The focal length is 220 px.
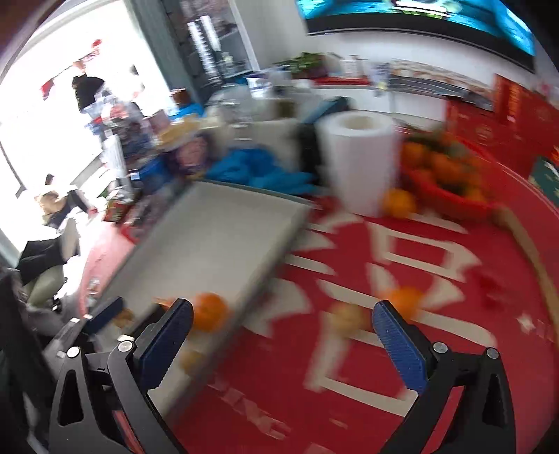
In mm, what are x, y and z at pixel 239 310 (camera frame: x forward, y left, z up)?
(168, 35, -59)

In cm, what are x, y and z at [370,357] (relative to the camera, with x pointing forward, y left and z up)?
(14.1, -7.0, -9.4)

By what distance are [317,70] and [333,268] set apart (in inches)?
70.81

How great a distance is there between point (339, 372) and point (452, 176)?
0.222m

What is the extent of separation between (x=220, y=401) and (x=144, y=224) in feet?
1.056

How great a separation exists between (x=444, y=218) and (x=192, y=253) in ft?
1.030

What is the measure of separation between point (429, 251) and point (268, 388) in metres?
0.198

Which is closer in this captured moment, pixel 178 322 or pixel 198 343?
pixel 178 322

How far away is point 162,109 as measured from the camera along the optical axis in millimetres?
275

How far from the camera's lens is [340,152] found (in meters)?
0.194

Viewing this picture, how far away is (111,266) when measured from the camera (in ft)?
1.016

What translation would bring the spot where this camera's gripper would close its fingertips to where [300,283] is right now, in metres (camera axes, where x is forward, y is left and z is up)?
(0.073, -0.017, -0.006)

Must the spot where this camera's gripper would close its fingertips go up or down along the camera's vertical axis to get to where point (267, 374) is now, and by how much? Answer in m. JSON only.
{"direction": "down", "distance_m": 0.075}

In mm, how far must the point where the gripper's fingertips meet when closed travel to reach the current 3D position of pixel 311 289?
71

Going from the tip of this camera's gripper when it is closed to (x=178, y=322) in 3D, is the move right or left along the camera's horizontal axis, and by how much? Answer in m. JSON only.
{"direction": "left", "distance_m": 0.050}

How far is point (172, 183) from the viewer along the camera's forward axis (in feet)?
0.978

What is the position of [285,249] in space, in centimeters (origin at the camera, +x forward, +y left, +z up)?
(20.4, -0.3, -1.0)

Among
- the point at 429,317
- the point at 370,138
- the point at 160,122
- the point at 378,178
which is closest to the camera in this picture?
the point at 429,317

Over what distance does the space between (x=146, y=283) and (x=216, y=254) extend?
11.4 centimetres

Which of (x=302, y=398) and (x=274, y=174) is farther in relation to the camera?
(x=274, y=174)

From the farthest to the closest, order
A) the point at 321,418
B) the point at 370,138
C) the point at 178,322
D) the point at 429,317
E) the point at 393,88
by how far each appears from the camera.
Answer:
the point at 393,88
the point at 370,138
the point at 429,317
the point at 321,418
the point at 178,322

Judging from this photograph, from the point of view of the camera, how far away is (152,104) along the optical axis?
5.976ft

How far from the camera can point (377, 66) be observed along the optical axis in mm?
1020

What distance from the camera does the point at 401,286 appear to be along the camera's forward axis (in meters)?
0.171

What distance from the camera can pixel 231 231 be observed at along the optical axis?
268mm

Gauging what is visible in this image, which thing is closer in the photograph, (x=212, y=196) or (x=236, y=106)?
(x=236, y=106)

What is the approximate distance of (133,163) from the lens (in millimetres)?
388
